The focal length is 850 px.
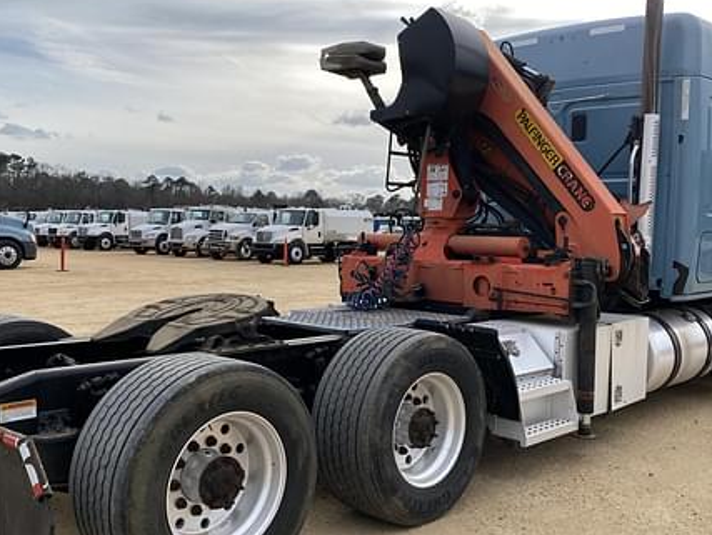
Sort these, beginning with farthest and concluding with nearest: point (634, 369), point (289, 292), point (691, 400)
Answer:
point (289, 292), point (691, 400), point (634, 369)

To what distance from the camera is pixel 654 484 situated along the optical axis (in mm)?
5196

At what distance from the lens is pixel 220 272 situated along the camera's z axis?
25554mm

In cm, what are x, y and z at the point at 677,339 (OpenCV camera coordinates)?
(255, 57, 672)

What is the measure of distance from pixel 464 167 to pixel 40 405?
3.73 metres

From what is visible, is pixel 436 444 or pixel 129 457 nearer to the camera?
pixel 129 457

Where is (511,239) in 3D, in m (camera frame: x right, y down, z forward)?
(1.11, -0.20, 6.06)

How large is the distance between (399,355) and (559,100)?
3665 mm

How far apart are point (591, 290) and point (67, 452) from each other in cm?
348

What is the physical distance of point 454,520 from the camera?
177 inches

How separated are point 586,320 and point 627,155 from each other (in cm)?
179

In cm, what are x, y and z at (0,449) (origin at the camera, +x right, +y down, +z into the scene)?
(-133, 68, 312)

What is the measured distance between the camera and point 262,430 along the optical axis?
3.65 meters

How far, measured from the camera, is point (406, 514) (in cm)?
423

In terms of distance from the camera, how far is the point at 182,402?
3.28 meters

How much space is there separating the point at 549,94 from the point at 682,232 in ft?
4.85

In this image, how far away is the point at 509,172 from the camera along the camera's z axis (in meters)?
6.27

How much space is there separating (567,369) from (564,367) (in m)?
0.05

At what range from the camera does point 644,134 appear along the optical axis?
622 cm

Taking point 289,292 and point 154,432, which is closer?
point 154,432

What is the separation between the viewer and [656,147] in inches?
246

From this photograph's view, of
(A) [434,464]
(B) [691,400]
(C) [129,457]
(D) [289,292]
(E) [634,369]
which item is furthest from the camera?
(D) [289,292]
